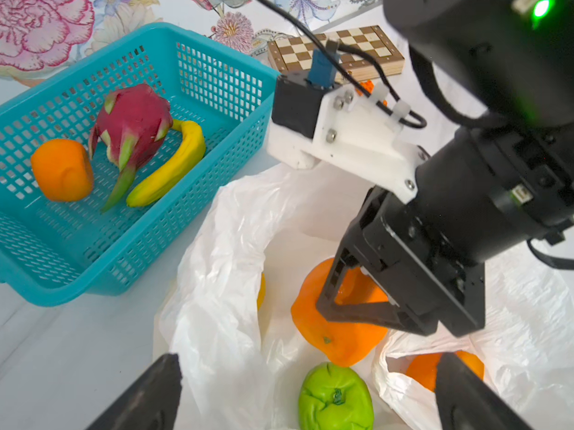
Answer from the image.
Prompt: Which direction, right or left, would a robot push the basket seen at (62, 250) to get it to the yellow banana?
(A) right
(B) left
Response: A

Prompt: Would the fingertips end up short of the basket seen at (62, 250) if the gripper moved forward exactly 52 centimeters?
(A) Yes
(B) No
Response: B

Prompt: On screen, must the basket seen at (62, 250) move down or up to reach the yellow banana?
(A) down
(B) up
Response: B

